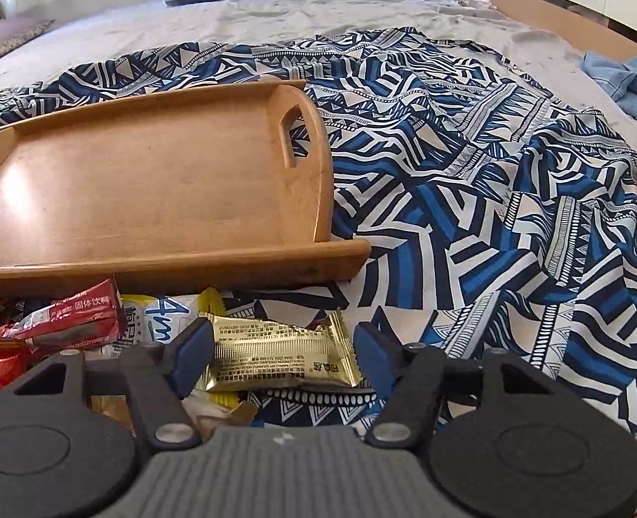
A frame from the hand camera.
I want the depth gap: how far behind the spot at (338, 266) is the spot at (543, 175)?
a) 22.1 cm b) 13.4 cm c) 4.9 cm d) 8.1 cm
d
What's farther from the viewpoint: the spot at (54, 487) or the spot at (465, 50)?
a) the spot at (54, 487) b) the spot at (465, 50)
b
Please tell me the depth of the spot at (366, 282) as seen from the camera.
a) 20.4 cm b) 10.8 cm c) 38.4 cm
a
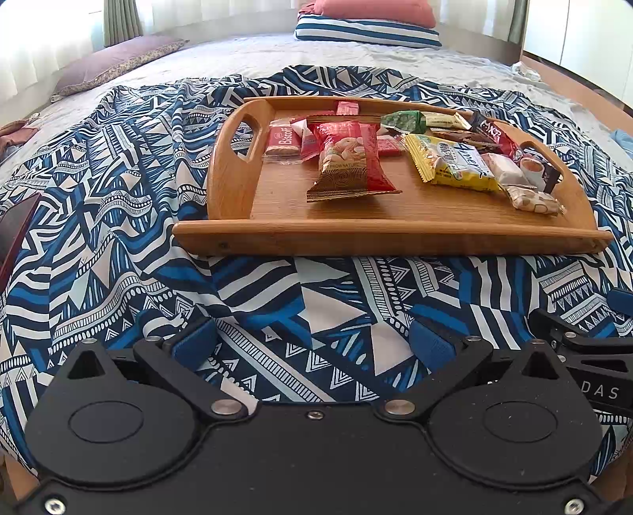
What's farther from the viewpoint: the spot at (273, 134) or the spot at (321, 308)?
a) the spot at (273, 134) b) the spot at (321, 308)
a
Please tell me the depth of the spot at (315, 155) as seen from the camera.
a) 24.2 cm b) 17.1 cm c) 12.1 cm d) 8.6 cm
a
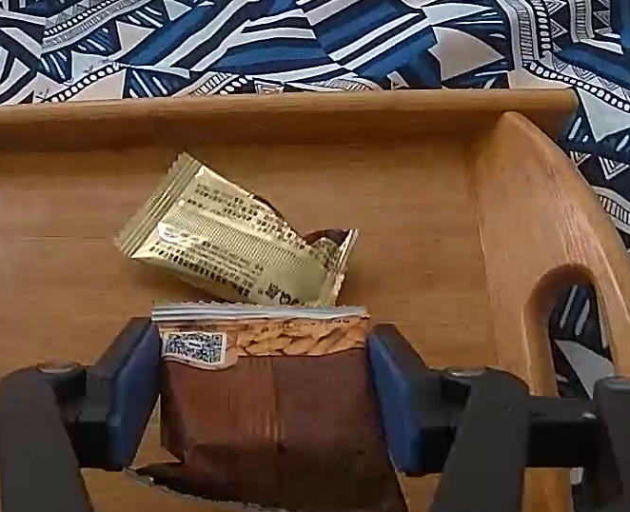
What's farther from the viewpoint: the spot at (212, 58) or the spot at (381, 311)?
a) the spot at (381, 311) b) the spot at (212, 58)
b
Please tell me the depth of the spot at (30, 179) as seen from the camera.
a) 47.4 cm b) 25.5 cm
b
